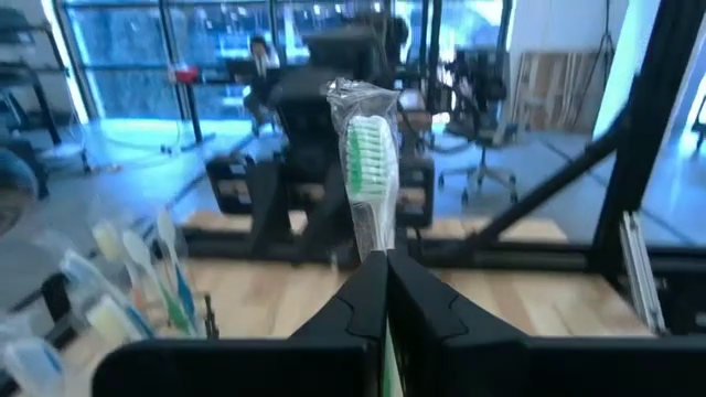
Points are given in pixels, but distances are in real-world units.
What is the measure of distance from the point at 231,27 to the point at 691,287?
441.8 cm

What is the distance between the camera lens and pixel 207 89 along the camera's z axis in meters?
3.961

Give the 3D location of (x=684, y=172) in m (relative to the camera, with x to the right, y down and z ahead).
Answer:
(2.994, -0.267, 3.214)

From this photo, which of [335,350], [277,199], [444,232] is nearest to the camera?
[335,350]

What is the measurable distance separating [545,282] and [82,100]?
5.539 meters

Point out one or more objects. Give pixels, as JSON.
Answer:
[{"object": "green wrapped toothbrush", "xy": [370, 165]}]

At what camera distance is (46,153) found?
3292mm

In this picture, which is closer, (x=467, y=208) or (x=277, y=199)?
(x=277, y=199)

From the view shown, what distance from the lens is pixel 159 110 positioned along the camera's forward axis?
4514 mm

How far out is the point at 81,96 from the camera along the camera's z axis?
440.1 centimetres

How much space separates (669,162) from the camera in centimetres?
342.8

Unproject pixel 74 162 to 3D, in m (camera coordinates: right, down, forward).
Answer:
(-2.722, -0.380, 3.425)

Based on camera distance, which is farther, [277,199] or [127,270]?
[127,270]

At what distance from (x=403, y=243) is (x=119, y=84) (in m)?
5.116

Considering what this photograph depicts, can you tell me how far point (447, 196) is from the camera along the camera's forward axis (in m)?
2.873

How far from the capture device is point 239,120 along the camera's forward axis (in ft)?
13.286

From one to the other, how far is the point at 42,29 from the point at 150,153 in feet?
4.519

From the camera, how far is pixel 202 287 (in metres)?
0.540
